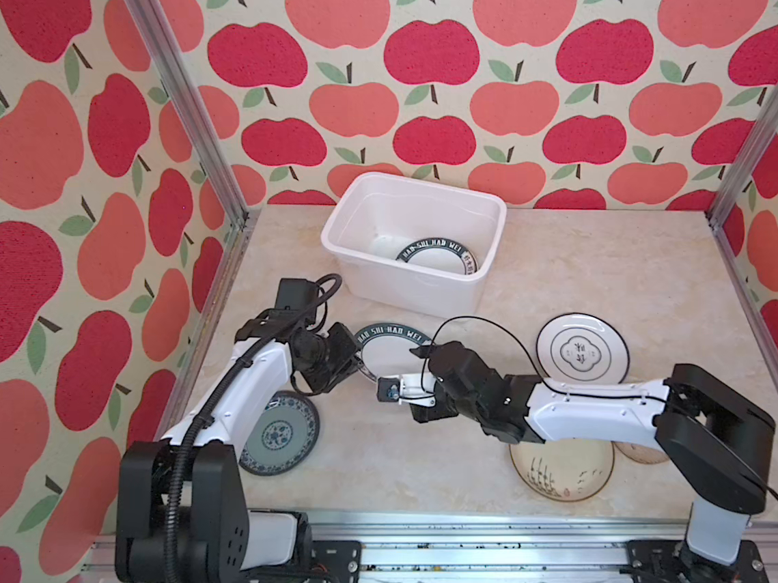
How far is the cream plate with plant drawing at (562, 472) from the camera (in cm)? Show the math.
Opposite edges: (513, 472), (610, 472)
Real size ≈ 16.2 cm
Size in pixels = 610 − 513 = 97 px
Focal length ≈ 500 px
Distance = focal length × real size ÷ size in pixels = 500 × 16.2 ÷ 97 = 83.5 cm
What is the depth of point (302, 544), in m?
0.668
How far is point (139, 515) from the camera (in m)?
0.423
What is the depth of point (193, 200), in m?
1.075
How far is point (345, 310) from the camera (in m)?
1.064
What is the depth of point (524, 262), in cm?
113.9
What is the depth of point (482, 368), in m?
0.670
